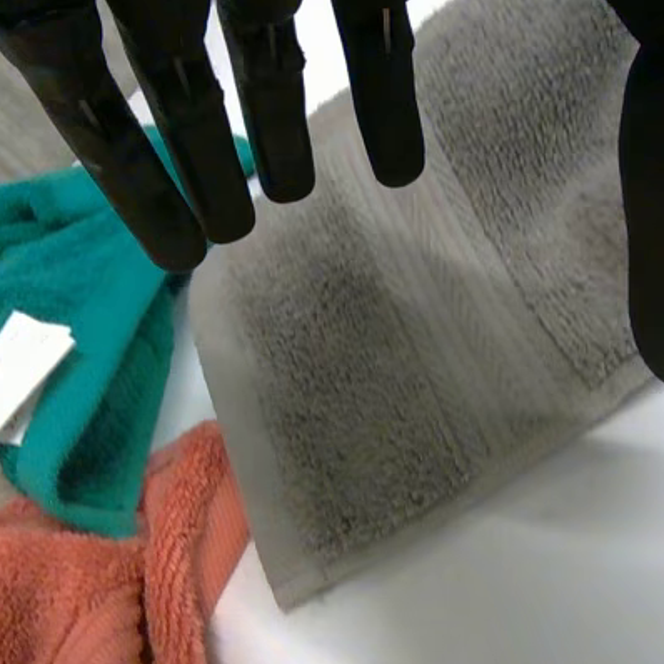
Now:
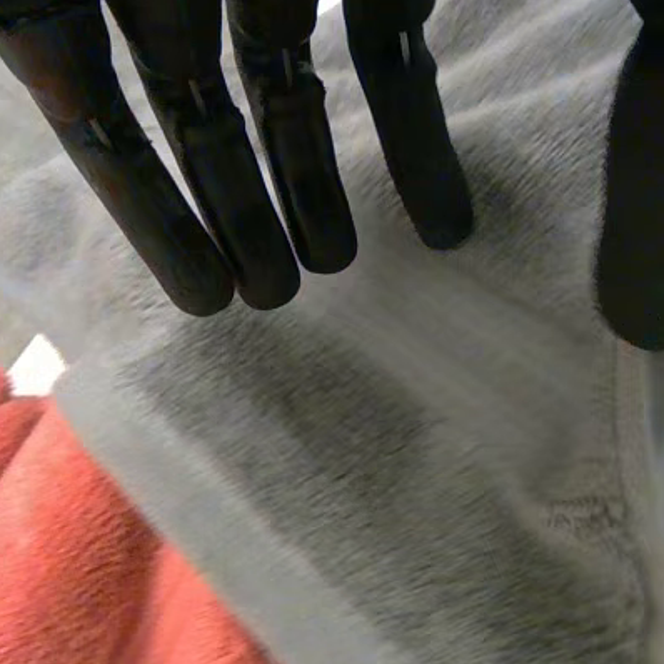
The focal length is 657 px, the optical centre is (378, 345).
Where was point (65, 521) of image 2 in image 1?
out of view
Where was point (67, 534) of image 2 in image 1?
out of view
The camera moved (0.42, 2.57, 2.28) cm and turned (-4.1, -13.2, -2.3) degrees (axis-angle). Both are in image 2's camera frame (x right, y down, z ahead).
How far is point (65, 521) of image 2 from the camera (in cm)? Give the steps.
Same point in image 1: out of view, so can't triangulate
Depth ≈ 15.2 cm
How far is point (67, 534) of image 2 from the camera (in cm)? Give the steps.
Same point in image 1: out of view, so can't triangulate
Depth ≈ 15.0 cm
